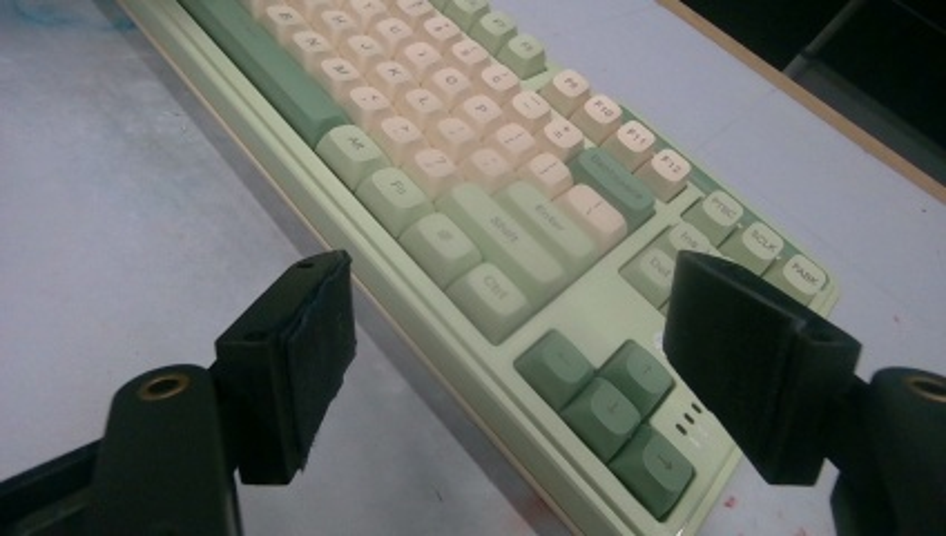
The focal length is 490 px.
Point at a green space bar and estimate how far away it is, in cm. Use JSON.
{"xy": [277, 74], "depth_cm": 17.7}
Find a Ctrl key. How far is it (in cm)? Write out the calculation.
Pixel: (485, 293)
Edges: (466, 274), (514, 326)
Apparent size = √((514 − 466)² + (326 − 274)²) = 71 px
True size ≈ 2.2 cm
Depth = focal length × true size / apparent size = 490 × 2.2 / 71 = 15.2 cm
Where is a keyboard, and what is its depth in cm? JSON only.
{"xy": [514, 204], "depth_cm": 17.1}
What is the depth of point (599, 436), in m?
0.133
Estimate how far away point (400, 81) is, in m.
0.191
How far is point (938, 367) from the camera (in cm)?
23.8
